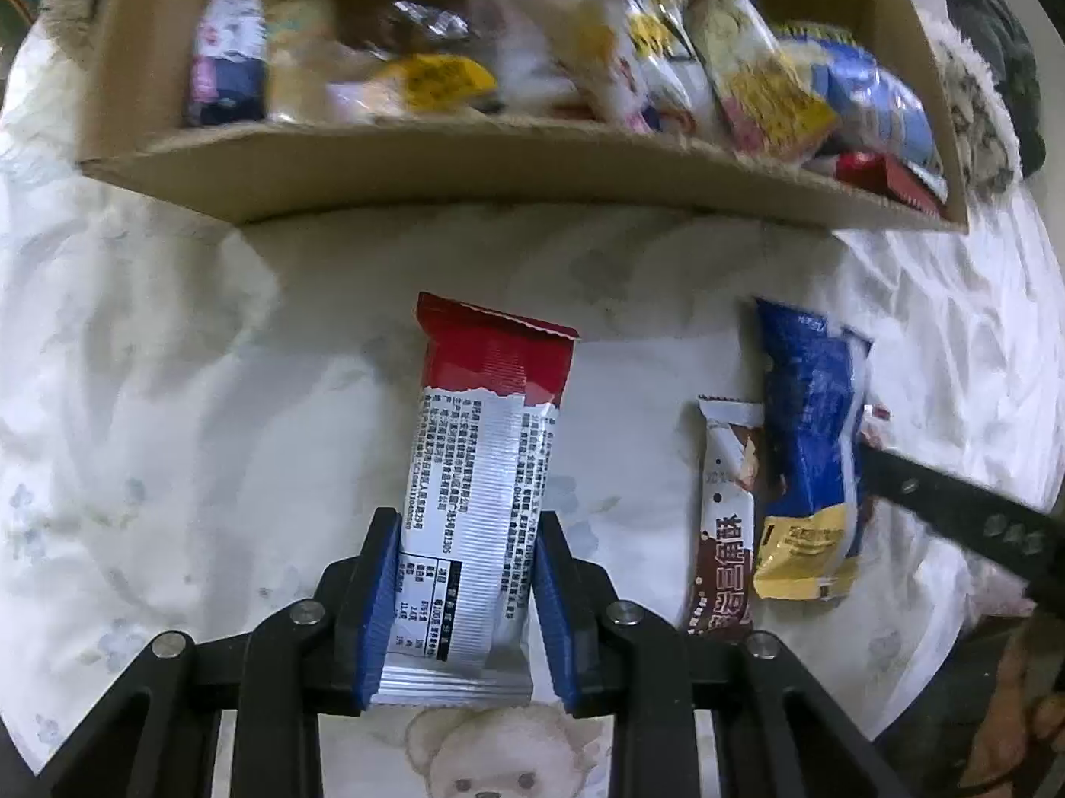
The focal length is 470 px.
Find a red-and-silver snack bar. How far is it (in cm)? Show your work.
Pixel: (484, 480)
Opposite edges: (406, 497), (539, 513)
Size in the image = √((539 − 406)² + (513 − 497)²) = 134 px
Actual size ≈ 3.1 cm
Distance = focal length × actual size ÷ size in the image = 470 × 3.1 ÷ 134 = 10.9 cm
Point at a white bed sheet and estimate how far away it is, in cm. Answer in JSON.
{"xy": [157, 413], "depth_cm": 13.2}
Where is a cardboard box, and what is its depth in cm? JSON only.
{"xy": [462, 167], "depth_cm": 10.3}
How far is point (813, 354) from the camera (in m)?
0.132
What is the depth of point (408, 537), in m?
0.105
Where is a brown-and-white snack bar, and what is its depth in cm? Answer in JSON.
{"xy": [727, 520], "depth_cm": 13.3}
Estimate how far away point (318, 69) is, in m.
0.097
